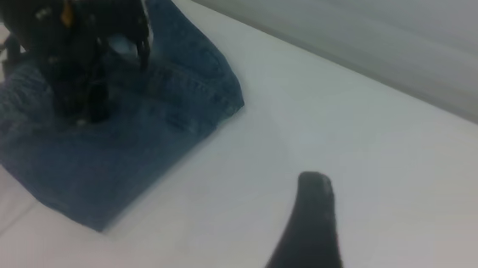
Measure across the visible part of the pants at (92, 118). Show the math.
Real size ≈ 29.6 cm
Edges: (20, 182), (195, 27)
Apparent size = √((195 - 20)² + (182 - 27)²) = 234 px
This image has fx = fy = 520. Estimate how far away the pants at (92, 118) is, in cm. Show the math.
Depth = focal length × real size / apparent size = 520 × 29.6 / 234 = 65.8 cm
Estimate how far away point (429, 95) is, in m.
0.718
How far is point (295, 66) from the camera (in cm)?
72.3
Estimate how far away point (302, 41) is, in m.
0.774
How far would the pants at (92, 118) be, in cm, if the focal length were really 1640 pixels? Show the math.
Depth = focal length × real size / apparent size = 1640 × 29.6 / 234 = 207.5 cm
